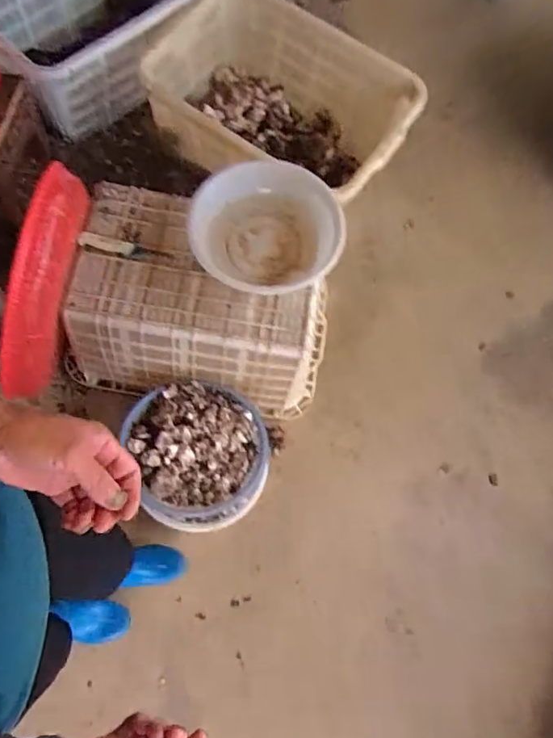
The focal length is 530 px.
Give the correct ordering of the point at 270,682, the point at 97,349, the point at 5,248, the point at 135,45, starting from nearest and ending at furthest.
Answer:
the point at 270,682 → the point at 97,349 → the point at 135,45 → the point at 5,248

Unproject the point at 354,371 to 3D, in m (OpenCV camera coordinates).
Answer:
(0.208, 0.013, 1.467)

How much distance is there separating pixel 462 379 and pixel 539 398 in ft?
0.680

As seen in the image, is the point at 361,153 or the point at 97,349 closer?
the point at 97,349

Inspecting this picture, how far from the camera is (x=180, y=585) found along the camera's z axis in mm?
1150

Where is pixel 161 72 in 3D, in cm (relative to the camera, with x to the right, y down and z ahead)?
(-27.9, -69.9, 132.6)

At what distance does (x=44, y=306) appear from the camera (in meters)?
0.933

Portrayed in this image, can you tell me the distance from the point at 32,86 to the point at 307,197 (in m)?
0.753

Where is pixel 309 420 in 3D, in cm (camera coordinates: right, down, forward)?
(7.9, 13.3, 132.7)

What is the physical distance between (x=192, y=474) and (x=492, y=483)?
2.399ft

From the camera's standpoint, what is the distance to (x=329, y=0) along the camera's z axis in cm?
182.8

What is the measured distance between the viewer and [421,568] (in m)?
1.211

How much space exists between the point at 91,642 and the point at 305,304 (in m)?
0.855

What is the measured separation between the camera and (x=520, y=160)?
5.343 feet

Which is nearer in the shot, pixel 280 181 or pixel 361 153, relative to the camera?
pixel 280 181

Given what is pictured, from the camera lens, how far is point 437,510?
1.267 m

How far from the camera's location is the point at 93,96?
1.451 m

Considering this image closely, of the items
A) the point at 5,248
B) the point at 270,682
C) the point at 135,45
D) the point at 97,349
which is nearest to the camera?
the point at 270,682

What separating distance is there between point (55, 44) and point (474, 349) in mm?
1472

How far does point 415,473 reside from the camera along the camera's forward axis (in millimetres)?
1269

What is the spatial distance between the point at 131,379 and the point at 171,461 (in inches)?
10.38

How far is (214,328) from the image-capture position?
108.6 cm

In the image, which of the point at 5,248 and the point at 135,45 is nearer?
the point at 135,45
